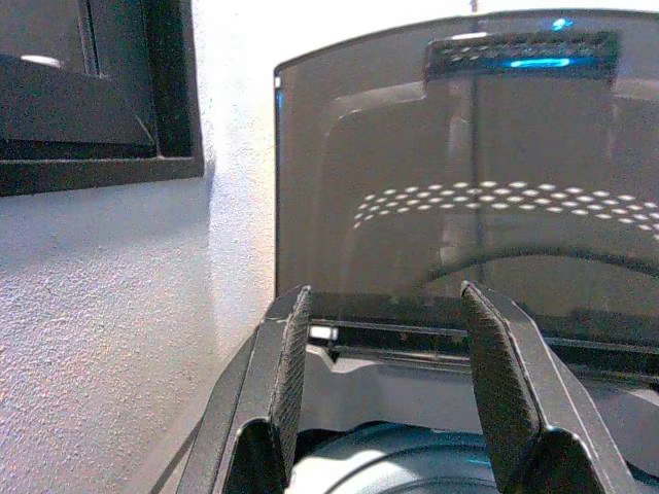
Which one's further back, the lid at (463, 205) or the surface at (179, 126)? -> The surface at (179, 126).
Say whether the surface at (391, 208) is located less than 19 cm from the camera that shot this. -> No.
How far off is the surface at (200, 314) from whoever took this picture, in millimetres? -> 629 mm.
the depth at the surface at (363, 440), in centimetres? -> 43.0 cm.
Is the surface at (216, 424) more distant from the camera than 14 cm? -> No.
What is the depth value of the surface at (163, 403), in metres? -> 0.549 m.
